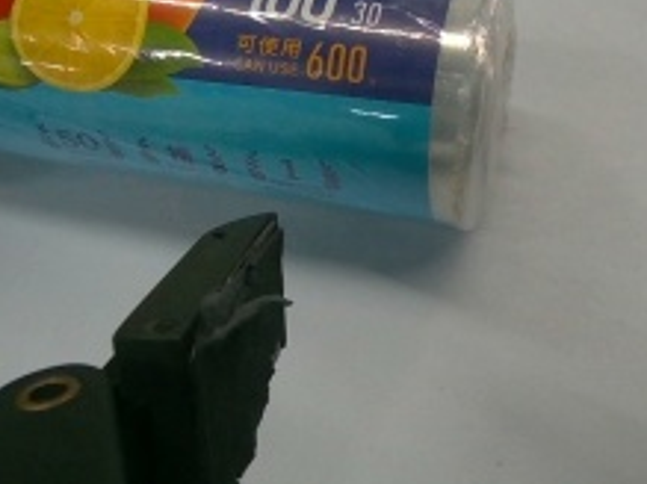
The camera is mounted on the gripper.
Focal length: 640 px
farther from camera (the point at (447, 51) vs the point at (317, 373)) = point at (317, 373)
the point at (181, 447) vs the point at (639, 163) nearer = point at (181, 447)
lens-to-point at (237, 202) distance (cm) = 19
closest to lens, the point at (527, 69) or the point at (480, 382) = point at (480, 382)
